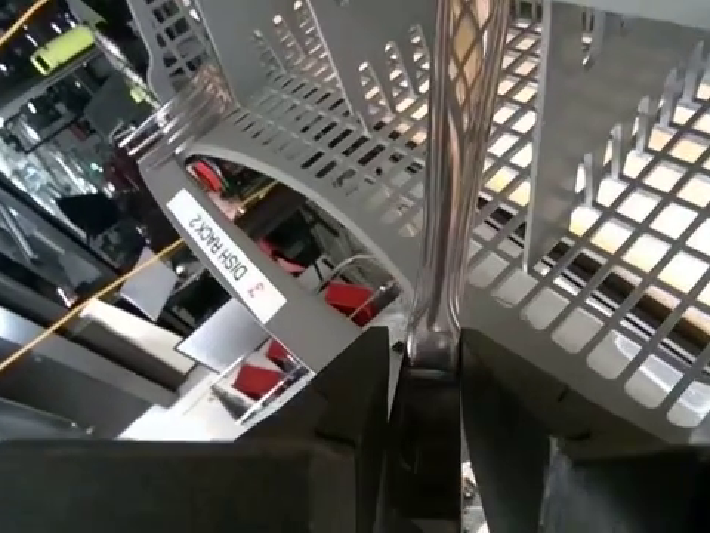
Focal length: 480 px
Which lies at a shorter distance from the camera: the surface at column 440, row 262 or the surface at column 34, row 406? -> The surface at column 440, row 262.
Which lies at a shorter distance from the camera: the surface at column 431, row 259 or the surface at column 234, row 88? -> The surface at column 431, row 259.
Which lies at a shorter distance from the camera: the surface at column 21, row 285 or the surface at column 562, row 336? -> The surface at column 562, row 336.
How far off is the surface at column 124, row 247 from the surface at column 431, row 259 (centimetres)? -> Around 372.5 cm.
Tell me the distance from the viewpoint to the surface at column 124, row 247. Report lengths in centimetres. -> Around 344.1 cm.
